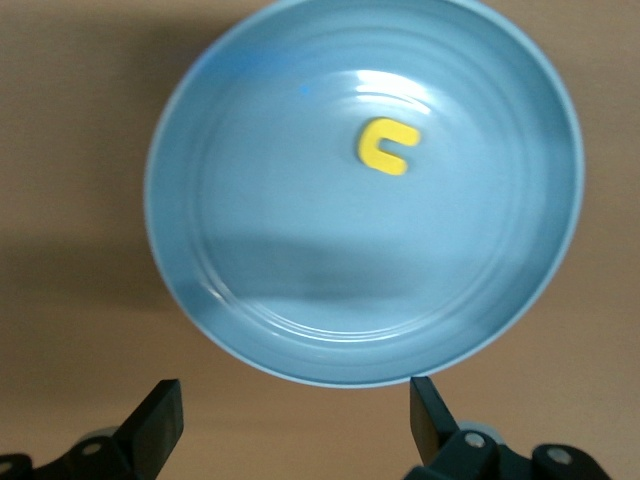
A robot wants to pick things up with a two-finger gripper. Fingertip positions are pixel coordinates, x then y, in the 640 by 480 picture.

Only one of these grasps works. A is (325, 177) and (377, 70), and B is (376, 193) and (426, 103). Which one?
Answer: B

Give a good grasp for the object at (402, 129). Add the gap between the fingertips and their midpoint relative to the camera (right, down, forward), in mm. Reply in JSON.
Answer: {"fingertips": [[335, 128], [429, 156]], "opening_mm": 46, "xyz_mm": [28, -45, 177]}

